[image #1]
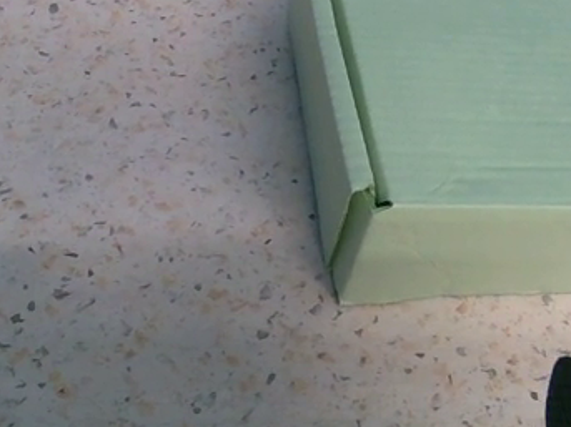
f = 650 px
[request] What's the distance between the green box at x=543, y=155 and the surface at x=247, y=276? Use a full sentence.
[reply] The surface at x=247, y=276 lies at a distance from the green box at x=543, y=155 of about 8.1 centimetres.
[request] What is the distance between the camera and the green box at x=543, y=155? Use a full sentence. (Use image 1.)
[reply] From the lens, the green box at x=543, y=155 is about 16.3 centimetres away.
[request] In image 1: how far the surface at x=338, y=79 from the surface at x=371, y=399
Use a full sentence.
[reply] The Euclidean distance from the surface at x=338, y=79 to the surface at x=371, y=399 measures 8.0 centimetres.
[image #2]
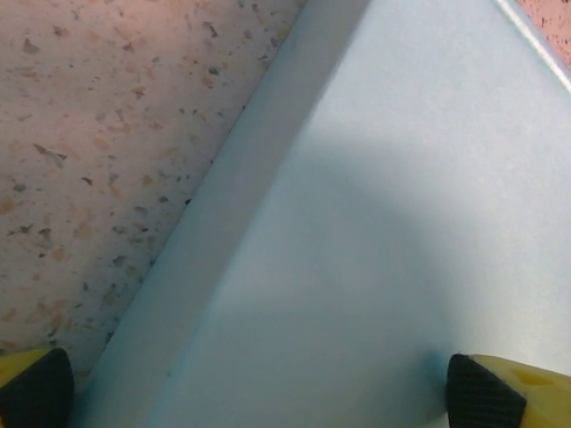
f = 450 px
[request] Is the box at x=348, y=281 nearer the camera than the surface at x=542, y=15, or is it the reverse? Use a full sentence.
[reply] Comparing the box at x=348, y=281 with the surface at x=542, y=15, the nearer to the camera is the box at x=348, y=281.
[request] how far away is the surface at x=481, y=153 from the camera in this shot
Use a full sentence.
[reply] From where the picture was taken, the surface at x=481, y=153 is about 10.5 centimetres away.
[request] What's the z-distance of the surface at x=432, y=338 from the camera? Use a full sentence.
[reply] The camera is separated from the surface at x=432, y=338 by 9.6 centimetres.
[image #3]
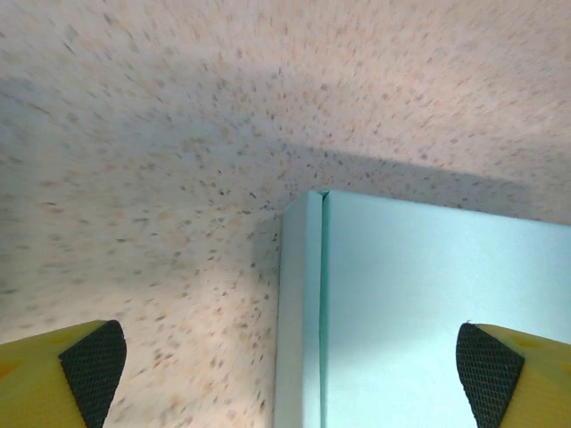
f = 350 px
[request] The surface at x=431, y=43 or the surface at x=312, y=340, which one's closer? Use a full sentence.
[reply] Of the surface at x=312, y=340 and the surface at x=431, y=43, the shallower in depth is the surface at x=312, y=340.
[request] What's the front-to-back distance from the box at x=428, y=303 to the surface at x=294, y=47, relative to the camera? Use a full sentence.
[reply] With the box at x=428, y=303 set to zero depth, the surface at x=294, y=47 sits at 5.5 centimetres.
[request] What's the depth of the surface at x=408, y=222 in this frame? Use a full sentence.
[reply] The surface at x=408, y=222 has a depth from the camera of 14.1 centimetres.
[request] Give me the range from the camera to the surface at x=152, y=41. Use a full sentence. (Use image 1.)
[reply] From the lens, the surface at x=152, y=41 is about 21.7 centimetres away.
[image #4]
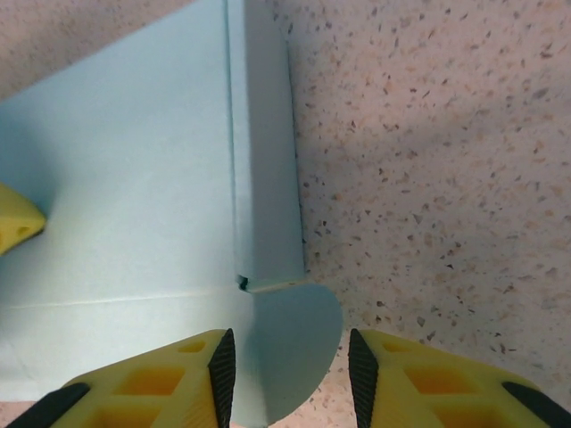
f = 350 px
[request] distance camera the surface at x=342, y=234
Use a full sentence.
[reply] Looking through the camera, the surface at x=342, y=234 is about 13.2 centimetres away.
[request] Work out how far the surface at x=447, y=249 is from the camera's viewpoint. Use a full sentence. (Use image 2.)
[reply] The z-distance from the camera to the surface at x=447, y=249 is 9.9 centimetres.
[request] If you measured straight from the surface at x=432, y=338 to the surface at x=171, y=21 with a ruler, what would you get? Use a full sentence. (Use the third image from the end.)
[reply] The real-world distance between the surface at x=432, y=338 and the surface at x=171, y=21 is approximately 9.4 centimetres.
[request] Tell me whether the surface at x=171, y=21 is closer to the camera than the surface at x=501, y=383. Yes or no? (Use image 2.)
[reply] no
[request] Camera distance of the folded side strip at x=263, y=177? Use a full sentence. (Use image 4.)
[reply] Measured from the camera, the folded side strip at x=263, y=177 is 11.5 centimetres away.
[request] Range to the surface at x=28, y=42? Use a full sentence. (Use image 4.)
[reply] The picture puts the surface at x=28, y=42 at a depth of 24.9 centimetres.
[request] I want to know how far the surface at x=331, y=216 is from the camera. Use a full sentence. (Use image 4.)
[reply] The camera is separated from the surface at x=331, y=216 by 13.4 centimetres.
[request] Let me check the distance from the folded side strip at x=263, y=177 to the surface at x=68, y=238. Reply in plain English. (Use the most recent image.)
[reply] Straight-line distance, the folded side strip at x=263, y=177 to the surface at x=68, y=238: 8.7 centimetres.
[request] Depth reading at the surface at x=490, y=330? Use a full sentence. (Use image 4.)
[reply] The distance from the camera to the surface at x=490, y=330 is 10.7 centimetres.
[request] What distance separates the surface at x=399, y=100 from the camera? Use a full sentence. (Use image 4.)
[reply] The camera is separated from the surface at x=399, y=100 by 12.8 centimetres.
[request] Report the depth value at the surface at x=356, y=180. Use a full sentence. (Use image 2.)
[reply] Along the camera's viewing axis, the surface at x=356, y=180 is 8.7 centimetres out.
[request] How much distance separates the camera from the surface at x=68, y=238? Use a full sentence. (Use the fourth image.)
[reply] The range from the camera to the surface at x=68, y=238 is 14.0 centimetres.
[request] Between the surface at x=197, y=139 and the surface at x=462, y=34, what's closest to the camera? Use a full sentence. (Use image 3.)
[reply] From the camera's viewpoint, the closer of the surface at x=197, y=139 and the surface at x=462, y=34 is the surface at x=197, y=139.
